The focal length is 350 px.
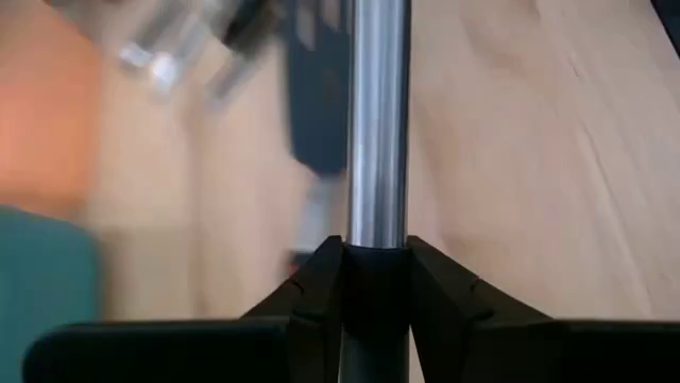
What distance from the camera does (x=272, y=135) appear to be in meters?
0.286

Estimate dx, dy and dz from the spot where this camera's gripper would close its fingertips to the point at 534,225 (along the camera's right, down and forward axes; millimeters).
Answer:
(109, 0, 102)

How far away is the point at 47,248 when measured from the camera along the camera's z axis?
254 mm

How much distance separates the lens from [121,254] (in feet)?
0.983

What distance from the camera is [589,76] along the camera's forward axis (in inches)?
8.85

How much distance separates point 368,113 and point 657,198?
0.198m

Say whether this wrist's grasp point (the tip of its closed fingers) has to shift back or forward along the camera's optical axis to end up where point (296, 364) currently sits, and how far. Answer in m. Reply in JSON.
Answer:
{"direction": "back", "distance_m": 0.065}

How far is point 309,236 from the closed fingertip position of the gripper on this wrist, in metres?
0.149

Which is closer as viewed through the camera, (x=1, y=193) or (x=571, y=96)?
(x=571, y=96)

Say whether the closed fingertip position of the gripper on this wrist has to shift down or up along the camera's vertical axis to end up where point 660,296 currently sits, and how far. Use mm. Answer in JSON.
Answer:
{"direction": "down", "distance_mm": 36}

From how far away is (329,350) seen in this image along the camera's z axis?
6.9cm

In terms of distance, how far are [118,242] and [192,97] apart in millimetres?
148

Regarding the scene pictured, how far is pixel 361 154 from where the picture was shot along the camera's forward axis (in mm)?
107

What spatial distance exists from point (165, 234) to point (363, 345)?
0.808ft

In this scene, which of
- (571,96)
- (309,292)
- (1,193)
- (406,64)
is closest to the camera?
(309,292)

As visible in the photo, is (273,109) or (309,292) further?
(273,109)

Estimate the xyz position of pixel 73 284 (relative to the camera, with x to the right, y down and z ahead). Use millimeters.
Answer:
(-210, 70, 266)

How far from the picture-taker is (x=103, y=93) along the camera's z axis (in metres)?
0.366

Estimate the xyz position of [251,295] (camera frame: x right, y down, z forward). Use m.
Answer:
(-0.068, 0.075, 0.255)

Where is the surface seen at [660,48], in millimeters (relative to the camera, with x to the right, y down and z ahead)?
(201, -93, 216)

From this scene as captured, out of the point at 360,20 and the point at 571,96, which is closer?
the point at 360,20

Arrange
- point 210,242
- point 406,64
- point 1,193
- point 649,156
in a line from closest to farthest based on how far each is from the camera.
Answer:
point 406,64 → point 649,156 → point 210,242 → point 1,193

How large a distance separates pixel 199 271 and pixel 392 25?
24.0 cm

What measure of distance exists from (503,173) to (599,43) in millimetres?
111

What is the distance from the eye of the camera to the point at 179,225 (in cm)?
29.1

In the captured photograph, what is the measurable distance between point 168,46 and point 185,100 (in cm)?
7.7

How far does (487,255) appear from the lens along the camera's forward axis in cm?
21.6
